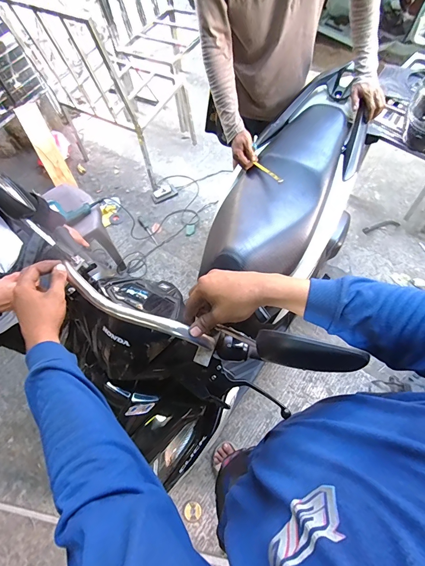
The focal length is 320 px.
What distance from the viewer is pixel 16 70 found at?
189.5 cm

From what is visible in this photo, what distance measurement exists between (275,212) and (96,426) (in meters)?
0.82

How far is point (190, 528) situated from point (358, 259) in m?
1.54

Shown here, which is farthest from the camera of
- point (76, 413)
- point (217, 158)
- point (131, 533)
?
point (217, 158)

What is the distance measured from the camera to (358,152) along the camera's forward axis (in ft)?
3.57

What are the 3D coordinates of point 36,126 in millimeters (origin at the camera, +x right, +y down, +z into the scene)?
(-1052, -938, 1928)

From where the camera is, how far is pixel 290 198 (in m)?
1.03

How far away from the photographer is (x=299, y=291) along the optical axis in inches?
16.27

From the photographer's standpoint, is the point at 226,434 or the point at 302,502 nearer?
the point at 302,502

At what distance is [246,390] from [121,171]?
5.591ft

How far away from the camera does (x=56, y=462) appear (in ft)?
1.21

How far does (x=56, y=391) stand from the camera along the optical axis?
41.5cm

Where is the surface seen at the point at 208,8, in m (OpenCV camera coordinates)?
(-0.011, -0.792, 0.927)

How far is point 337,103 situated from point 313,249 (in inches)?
20.41

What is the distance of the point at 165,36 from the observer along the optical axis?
2361 millimetres

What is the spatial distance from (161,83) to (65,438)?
8.774ft

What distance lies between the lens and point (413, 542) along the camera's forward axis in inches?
7.22

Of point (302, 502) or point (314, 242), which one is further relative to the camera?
point (314, 242)

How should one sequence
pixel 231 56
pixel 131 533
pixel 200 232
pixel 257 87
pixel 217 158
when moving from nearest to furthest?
1. pixel 131 533
2. pixel 231 56
3. pixel 257 87
4. pixel 200 232
5. pixel 217 158

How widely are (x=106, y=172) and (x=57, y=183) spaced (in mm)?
335

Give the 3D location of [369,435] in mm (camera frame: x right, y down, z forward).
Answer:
(139, 135, 284)

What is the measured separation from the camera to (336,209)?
43.72 inches

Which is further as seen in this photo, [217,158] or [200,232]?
[217,158]
